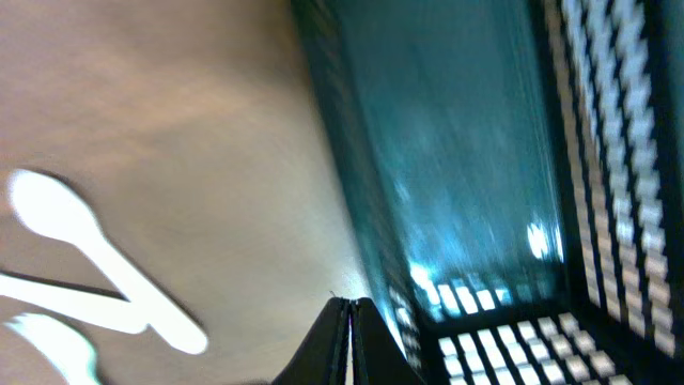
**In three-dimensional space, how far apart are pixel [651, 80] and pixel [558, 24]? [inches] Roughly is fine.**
I'd say 3 inches.

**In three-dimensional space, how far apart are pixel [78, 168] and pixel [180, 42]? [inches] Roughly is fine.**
I'd say 4 inches.

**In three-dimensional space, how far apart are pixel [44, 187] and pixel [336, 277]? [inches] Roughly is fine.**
I'd say 8 inches.

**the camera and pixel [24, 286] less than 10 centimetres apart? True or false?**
false

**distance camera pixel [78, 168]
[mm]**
Roughly 228 millimetres.

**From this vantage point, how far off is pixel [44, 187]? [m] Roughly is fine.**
It's about 0.23 metres away.

